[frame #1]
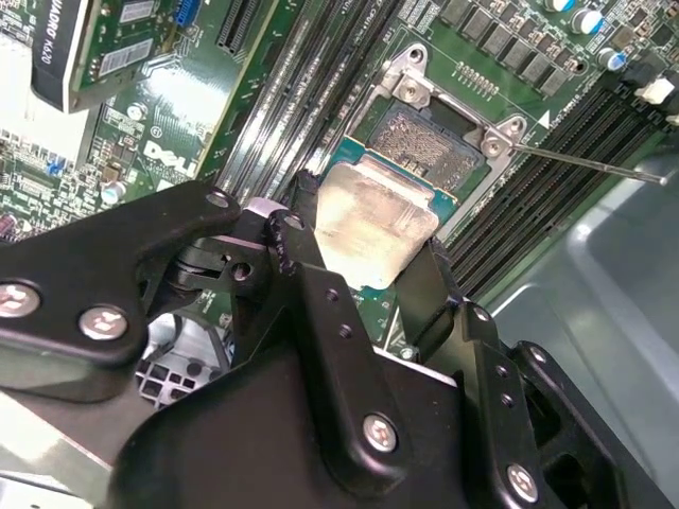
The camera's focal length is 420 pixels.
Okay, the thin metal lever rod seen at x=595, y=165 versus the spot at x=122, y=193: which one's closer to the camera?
the thin metal lever rod seen at x=595, y=165
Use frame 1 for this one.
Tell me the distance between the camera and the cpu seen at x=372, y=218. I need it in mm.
143 mm
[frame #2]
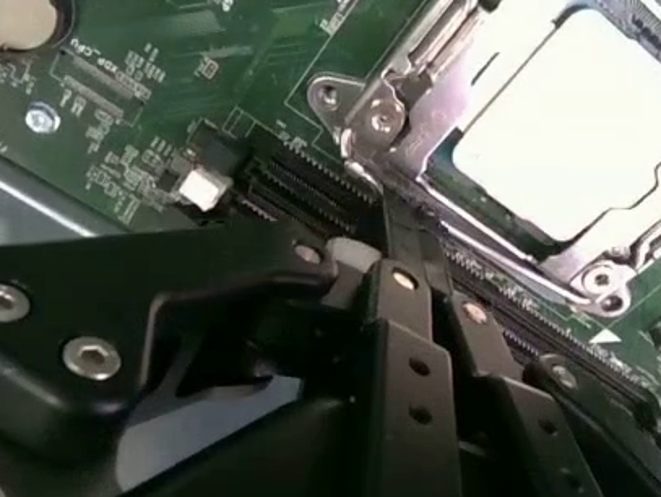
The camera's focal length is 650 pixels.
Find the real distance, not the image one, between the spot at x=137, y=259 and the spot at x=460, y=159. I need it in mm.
81 mm
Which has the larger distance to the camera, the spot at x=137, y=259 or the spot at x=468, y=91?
the spot at x=468, y=91
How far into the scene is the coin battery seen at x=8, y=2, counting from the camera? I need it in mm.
138 mm
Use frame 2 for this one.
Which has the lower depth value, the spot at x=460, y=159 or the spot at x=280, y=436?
the spot at x=280, y=436
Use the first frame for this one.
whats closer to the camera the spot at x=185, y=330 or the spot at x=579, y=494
the spot at x=579, y=494
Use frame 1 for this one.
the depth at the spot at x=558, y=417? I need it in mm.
97 mm
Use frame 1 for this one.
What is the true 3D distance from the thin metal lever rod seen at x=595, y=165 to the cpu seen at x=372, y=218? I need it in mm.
80 mm
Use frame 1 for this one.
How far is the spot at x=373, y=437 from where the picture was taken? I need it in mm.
60 mm
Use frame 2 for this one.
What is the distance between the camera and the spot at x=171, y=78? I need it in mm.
150 mm
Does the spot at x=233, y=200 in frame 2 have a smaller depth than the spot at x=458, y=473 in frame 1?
no
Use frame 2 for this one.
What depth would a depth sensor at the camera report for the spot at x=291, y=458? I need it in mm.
75 mm
